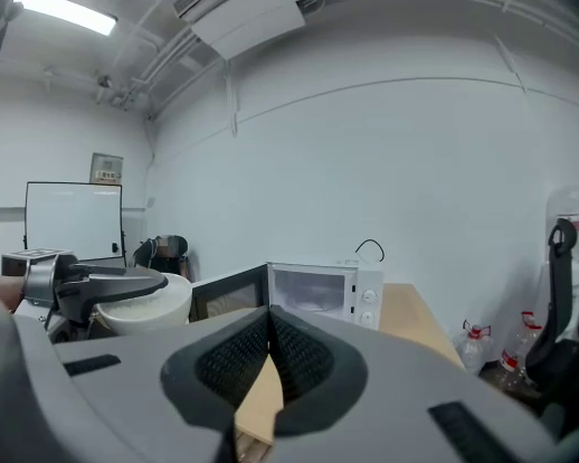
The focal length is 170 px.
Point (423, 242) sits 868 mm from the camera.
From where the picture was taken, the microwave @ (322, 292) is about 603 mm away.
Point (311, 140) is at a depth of 1077 mm.
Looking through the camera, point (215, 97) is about 1396 mm away.
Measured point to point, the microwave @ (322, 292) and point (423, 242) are 729 mm apart.
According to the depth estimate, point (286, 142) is 1144 mm from the camera.
